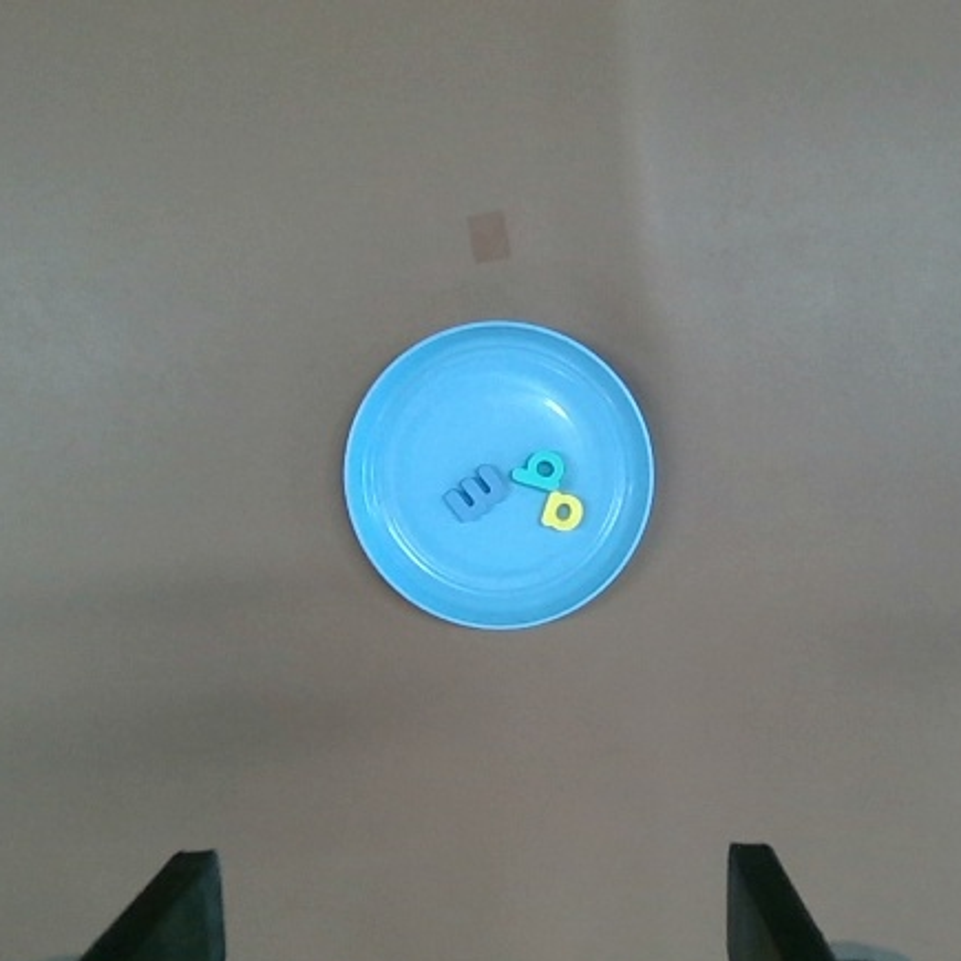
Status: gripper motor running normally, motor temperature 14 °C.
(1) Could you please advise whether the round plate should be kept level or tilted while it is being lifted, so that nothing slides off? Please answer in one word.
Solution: Level
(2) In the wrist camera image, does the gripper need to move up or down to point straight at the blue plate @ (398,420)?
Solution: Up.
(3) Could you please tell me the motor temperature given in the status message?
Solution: It is 14 °C.
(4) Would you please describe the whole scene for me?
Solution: A round plate holding a few small letter-shaped pieces sits on a plain, brownish surface. A small square patch is visible on the surface just beyond the plate, and two dark gripper fingers show at the bottom corners of the view.
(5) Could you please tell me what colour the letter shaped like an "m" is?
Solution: The letter shaped like an "m" is blue.
